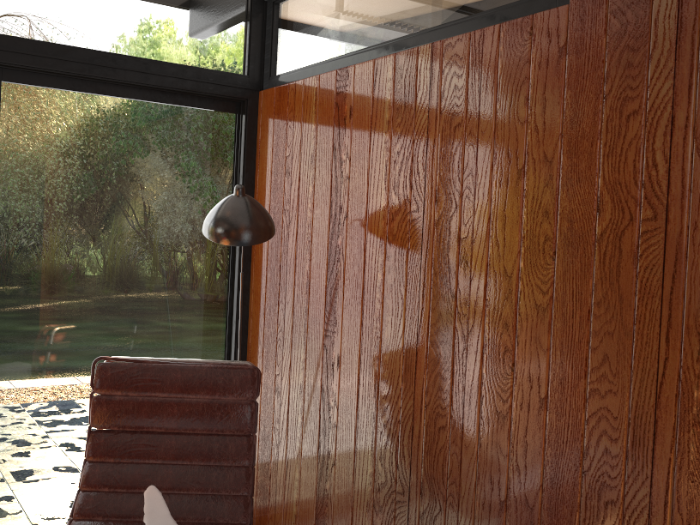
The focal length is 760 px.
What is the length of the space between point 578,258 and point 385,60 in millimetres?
1048

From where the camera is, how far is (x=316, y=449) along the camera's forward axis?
9.46ft

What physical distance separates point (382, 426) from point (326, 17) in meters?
1.57

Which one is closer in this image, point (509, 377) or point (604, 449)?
point (604, 449)

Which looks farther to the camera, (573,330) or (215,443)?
(215,443)

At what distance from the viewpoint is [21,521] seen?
293cm

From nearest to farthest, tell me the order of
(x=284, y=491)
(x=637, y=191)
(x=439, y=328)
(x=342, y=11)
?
(x=637, y=191) → (x=439, y=328) → (x=342, y=11) → (x=284, y=491)

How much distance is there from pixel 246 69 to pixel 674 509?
2421 mm

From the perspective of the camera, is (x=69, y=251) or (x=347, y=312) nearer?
(x=347, y=312)

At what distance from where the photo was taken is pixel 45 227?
9.56 ft

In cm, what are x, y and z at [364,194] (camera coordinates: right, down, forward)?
(5, -24, 266)

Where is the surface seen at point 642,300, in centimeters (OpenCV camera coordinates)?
(66, 9, 176)

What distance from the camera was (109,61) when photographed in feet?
9.69

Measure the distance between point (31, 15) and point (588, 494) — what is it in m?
2.49

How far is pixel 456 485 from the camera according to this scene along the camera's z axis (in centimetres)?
225

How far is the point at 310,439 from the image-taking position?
292 cm

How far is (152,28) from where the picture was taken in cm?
306

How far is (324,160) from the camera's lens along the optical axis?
2877mm

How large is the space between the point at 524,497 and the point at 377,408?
664 millimetres

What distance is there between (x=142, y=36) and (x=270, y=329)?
51.7 inches

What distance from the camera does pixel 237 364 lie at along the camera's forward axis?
2725mm

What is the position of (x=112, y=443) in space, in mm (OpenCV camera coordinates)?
(-808, 615, 2571)

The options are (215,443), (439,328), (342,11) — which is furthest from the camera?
(342,11)
